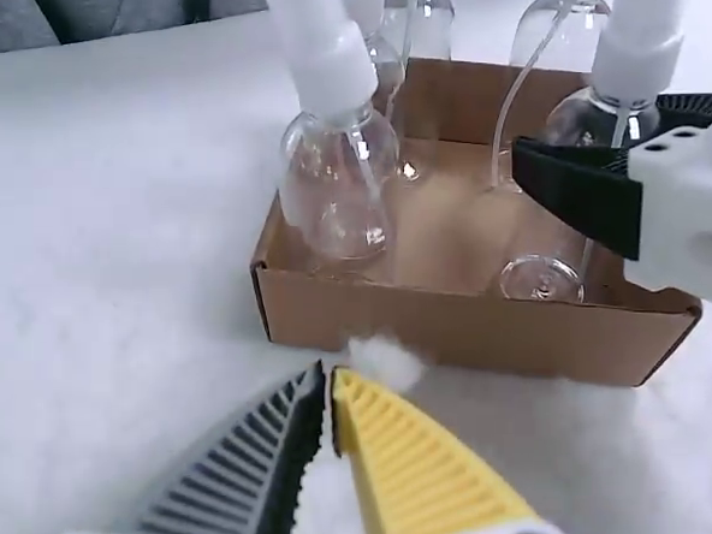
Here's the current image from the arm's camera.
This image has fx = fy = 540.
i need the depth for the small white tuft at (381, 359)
22.0 cm.

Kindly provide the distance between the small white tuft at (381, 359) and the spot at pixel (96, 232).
16.1 cm.

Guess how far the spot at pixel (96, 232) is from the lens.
27.6 cm.

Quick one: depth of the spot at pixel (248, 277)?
25.6 cm.

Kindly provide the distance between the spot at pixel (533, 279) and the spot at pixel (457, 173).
8.4 cm.

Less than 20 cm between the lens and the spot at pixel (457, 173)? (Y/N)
N.

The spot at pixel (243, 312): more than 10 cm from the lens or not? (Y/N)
Y.

